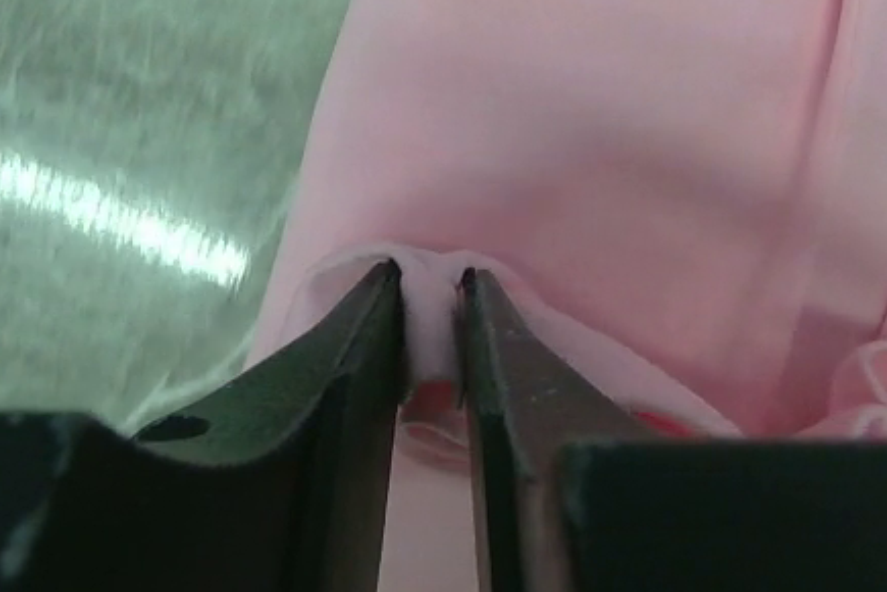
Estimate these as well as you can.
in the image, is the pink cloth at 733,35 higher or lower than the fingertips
higher

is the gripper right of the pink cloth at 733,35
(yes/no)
no

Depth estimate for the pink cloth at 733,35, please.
18.3 centimetres

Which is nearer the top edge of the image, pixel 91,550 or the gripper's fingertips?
the gripper's fingertips

